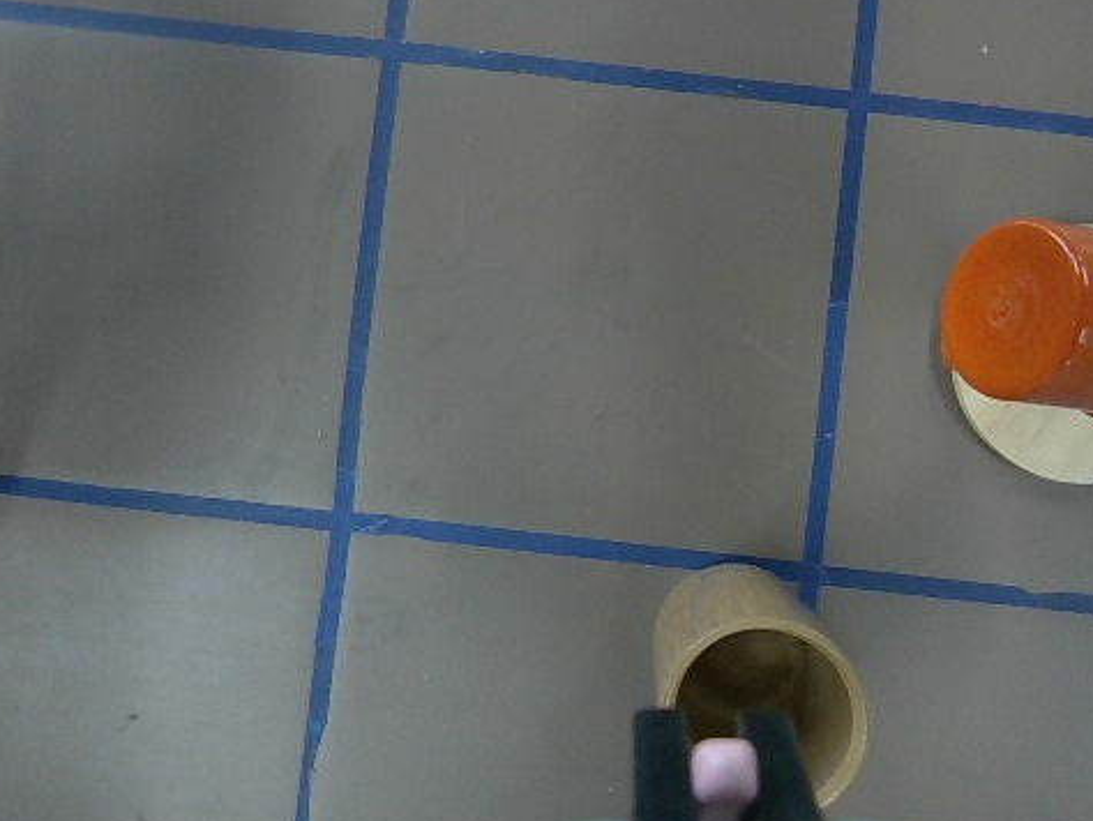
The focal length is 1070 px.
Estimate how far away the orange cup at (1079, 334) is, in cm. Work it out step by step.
Real size ~ 6.4 cm
Edges: (1073, 406), (1089, 227)
Size in the image = sqrt((1089 - 1073)**2 + (406 - 227)**2) = 180 px
Depth = focal length * real size / size in the image = 1070 * 6.4 / 180 = 38.0 cm
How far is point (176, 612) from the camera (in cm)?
53.7
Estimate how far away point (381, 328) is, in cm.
53.7
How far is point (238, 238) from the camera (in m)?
0.537
